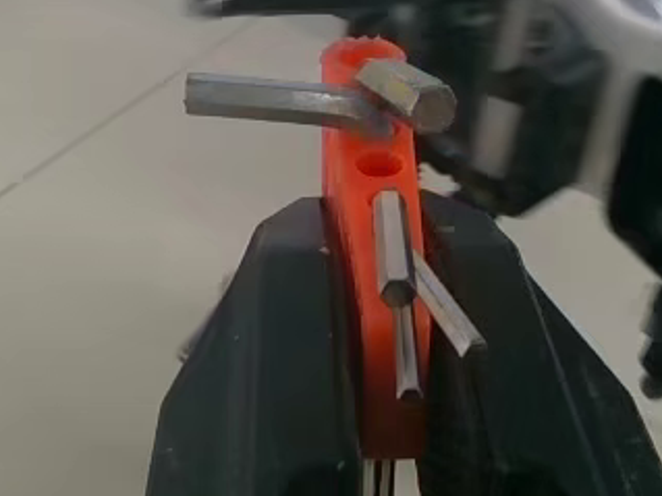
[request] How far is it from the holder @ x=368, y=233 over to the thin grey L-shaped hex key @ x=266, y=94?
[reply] 23 mm
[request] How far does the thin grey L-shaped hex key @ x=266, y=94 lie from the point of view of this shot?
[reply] 91 mm
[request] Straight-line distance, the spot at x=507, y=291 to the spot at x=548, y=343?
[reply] 6 mm
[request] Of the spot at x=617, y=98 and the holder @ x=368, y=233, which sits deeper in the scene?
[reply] The spot at x=617, y=98
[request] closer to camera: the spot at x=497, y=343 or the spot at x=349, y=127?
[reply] The spot at x=497, y=343
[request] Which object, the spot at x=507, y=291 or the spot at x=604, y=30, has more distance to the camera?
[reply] The spot at x=604, y=30
